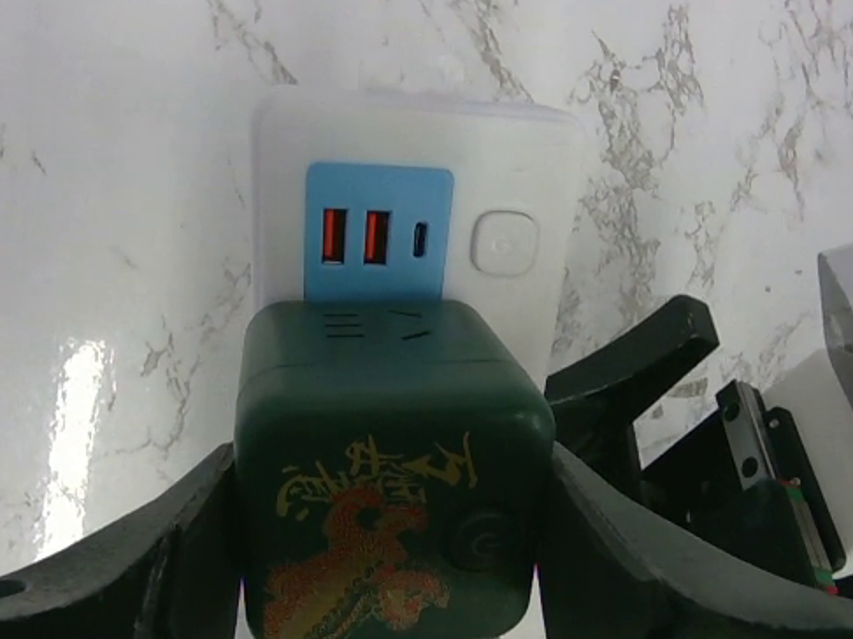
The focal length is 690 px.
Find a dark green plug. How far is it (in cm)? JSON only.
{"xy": [395, 437], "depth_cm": 11.5}
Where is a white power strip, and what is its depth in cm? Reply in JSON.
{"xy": [504, 162], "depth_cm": 15.7}
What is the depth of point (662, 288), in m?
0.338
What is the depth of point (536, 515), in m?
0.125
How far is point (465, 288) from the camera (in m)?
0.167
